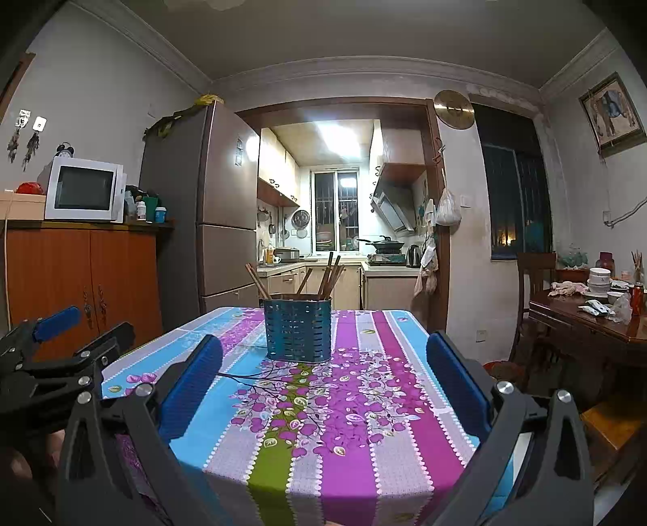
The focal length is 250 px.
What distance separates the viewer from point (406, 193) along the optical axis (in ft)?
8.019

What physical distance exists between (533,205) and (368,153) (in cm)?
237.2

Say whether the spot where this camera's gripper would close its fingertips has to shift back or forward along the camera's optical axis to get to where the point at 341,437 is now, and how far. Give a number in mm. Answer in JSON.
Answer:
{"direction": "forward", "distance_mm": 146}

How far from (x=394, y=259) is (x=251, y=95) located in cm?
205.1

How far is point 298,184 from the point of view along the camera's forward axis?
3.686m

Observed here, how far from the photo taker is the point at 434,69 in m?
1.399

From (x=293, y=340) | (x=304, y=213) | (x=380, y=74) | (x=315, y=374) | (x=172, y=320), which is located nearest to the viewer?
(x=315, y=374)

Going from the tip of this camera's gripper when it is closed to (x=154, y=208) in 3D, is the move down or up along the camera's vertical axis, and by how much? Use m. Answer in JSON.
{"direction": "up", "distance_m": 0.326}

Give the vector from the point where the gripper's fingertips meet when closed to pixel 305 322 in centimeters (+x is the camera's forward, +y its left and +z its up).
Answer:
(37.2, 4.1, -7.6)

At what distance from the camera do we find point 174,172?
1.103 metres

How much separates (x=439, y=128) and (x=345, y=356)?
175.9 cm

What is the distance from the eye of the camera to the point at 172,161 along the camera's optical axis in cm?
110.7

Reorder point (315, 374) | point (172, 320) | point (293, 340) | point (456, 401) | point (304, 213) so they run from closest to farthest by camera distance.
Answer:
point (456, 401)
point (315, 374)
point (293, 340)
point (172, 320)
point (304, 213)

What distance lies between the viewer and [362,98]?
1.549m

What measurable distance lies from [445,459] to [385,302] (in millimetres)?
1742

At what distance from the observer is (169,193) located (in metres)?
1.115

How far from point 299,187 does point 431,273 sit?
8.974 ft

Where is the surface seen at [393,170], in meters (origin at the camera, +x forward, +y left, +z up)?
(2.026, -0.607, 0.857)

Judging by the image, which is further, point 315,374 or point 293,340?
point 293,340

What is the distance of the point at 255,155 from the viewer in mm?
1528

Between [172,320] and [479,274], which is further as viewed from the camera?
[479,274]

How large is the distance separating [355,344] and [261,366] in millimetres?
246

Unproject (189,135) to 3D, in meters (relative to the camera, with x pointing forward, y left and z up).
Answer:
(1.071, 0.741, 0.723)

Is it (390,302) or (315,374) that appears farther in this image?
(390,302)

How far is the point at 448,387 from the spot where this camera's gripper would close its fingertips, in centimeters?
6.8

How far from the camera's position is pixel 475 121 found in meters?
1.512

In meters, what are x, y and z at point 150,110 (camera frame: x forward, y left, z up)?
(1.122, 1.195, 1.077)
